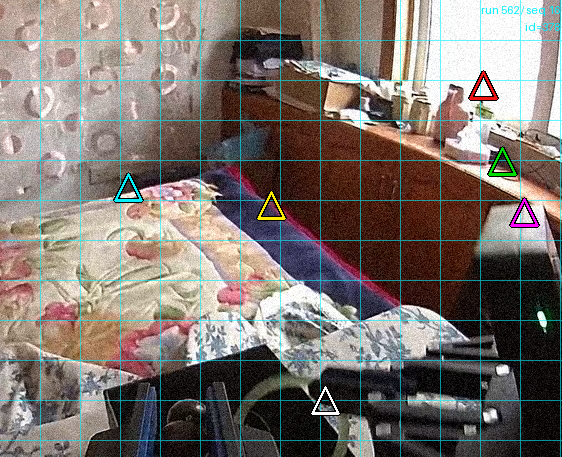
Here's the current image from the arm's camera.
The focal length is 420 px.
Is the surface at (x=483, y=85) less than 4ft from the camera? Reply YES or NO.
NO
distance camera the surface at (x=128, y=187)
approximately 6.8ft
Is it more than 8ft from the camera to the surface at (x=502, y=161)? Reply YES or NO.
NO
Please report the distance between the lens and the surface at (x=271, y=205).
approximately 4.5ft
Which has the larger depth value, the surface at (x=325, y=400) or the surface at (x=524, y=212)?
the surface at (x=325, y=400)
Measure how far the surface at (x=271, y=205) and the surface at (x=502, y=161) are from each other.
approximately 3.1ft
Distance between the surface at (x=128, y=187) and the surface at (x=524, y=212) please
approximately 7.0ft
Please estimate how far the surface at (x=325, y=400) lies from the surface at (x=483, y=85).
approximately 6.1ft
